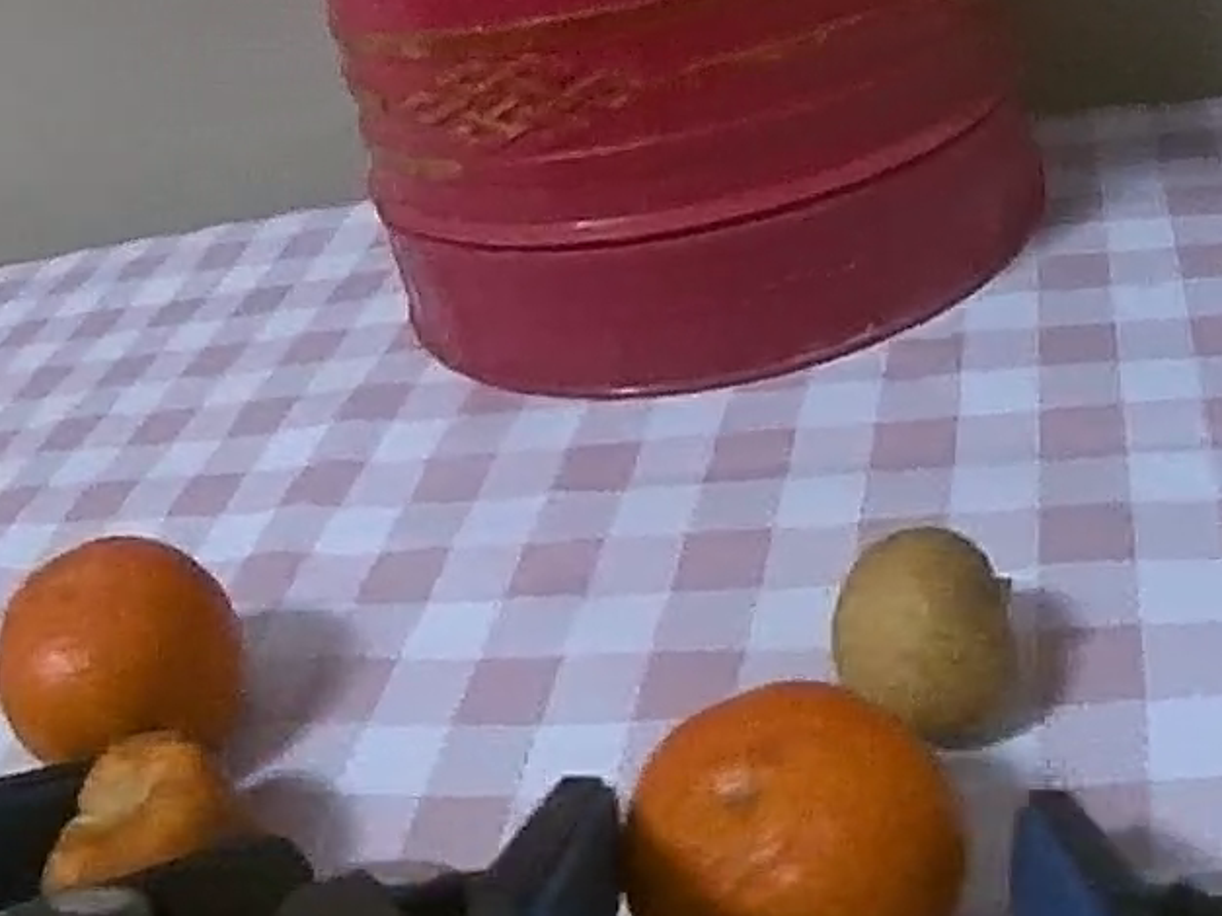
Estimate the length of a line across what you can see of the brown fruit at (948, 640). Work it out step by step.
Actual size ≈ 2.6 cm
Opposite edges: (848, 576), (1016, 683)
Size in pixels = √((1016 − 848)² + (683 − 576)²) = 199 px
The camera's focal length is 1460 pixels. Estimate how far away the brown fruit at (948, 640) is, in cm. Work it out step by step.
Depth = focal length × actual size ÷ size in pixels = 1460 × 2.6 ÷ 199 = 19.1 cm
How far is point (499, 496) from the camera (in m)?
0.265
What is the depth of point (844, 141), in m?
0.267
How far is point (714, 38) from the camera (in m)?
0.249
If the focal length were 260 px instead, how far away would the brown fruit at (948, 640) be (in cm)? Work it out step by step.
Depth = focal length × actual size ÷ size in pixels = 260 × 2.6 ÷ 199 = 3.4 cm
